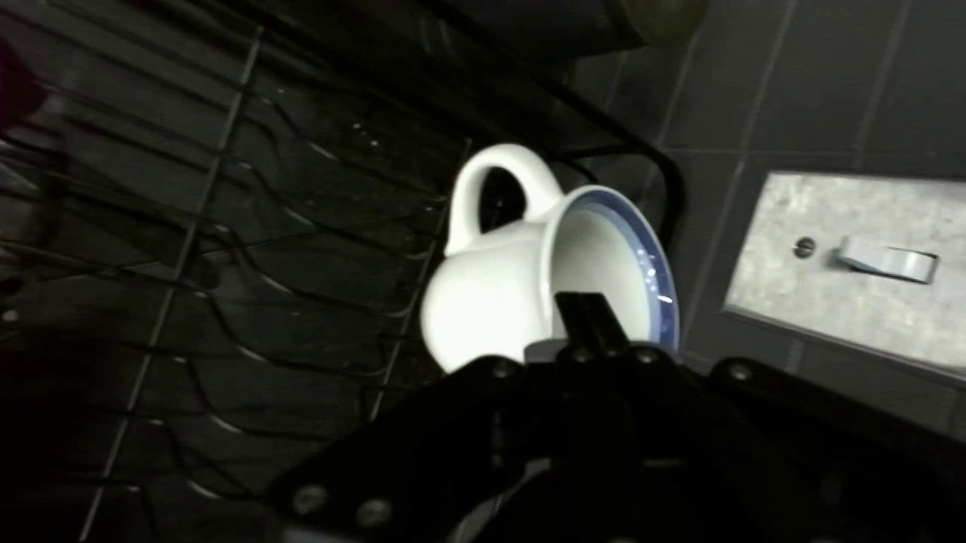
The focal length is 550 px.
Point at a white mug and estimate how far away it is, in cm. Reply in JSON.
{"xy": [502, 289], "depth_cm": 22.7}
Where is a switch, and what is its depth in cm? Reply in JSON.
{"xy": [890, 260], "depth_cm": 19.6}
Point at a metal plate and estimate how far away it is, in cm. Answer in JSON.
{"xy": [845, 305], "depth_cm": 20.6}
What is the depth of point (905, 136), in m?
0.21
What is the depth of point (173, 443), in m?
0.24
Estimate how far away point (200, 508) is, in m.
0.25
